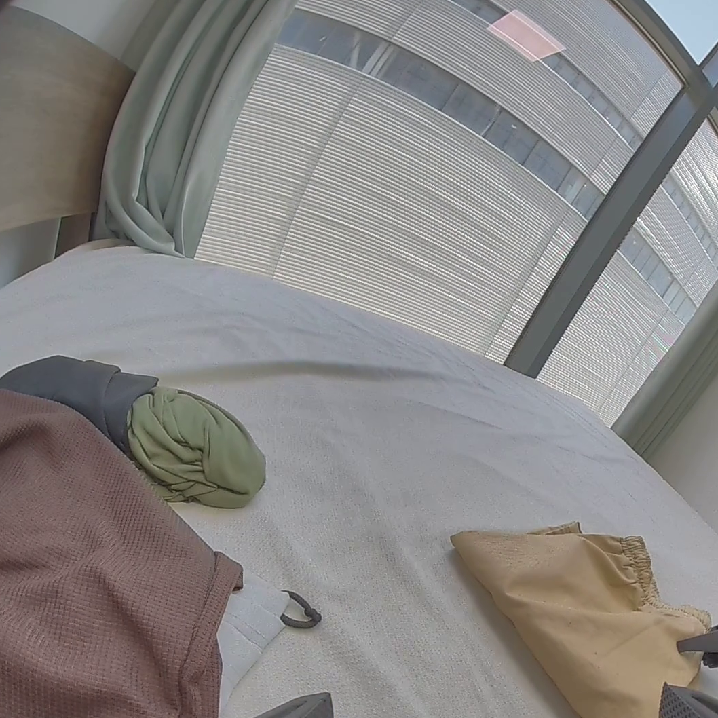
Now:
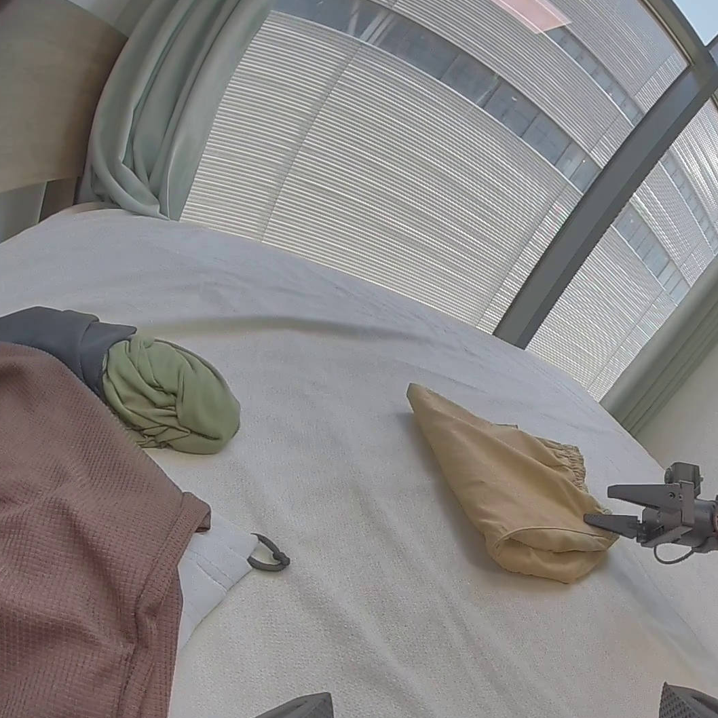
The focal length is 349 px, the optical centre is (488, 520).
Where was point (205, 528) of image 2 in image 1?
[239, 588]
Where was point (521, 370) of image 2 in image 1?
[534, 401]
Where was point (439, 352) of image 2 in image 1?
[454, 388]
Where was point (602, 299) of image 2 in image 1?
[611, 324]
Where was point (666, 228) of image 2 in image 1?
[669, 248]
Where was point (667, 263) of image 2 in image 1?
[671, 283]
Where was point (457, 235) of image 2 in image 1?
[466, 267]
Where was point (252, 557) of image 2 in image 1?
[285, 615]
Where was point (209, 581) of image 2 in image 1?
[244, 641]
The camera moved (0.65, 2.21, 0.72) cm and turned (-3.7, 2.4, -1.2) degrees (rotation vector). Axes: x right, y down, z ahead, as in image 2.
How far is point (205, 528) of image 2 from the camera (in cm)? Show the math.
Same point in image 1: (239, 588)
Lens distortion: too large to triangulate
Estimated depth ≈ 17.7 cm
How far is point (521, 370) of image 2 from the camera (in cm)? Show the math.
Same point in image 1: (534, 401)
Lens distortion: small
Corrected for the turn = (534, 401) rotated by (3.7, -2.4, 1.2) degrees = (523, 377)
Shift in y = 377 − 370 = 7 px, too small to triangulate
Estimated depth ≈ 102.2 cm
